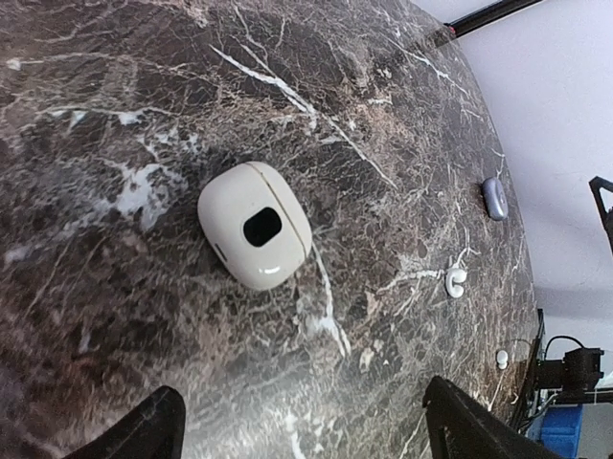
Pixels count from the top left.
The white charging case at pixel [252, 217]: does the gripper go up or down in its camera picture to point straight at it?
up
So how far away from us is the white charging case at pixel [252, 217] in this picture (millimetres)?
130
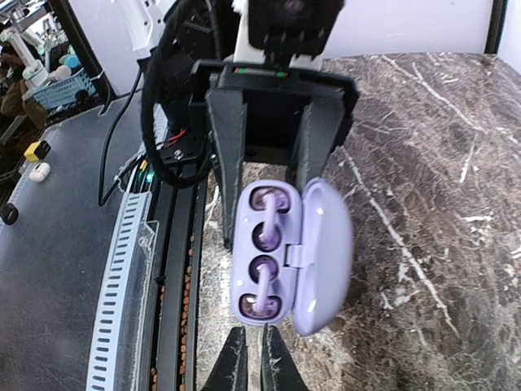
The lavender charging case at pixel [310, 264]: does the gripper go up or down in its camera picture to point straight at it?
up
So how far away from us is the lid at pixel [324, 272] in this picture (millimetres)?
95
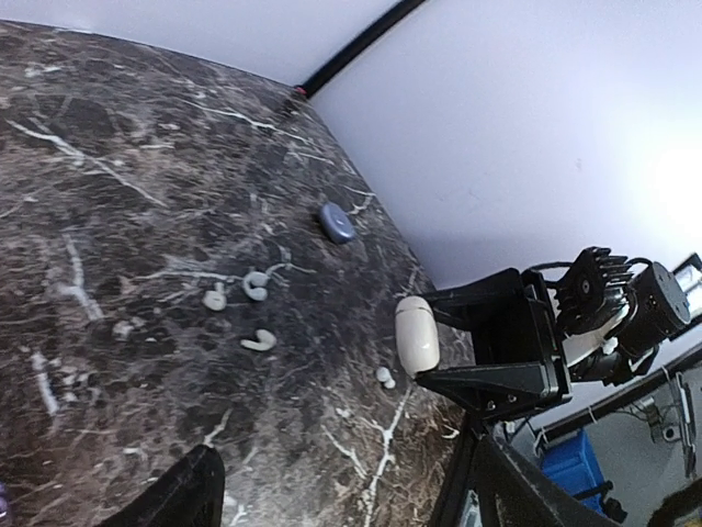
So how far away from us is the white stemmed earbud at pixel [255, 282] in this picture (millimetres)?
347
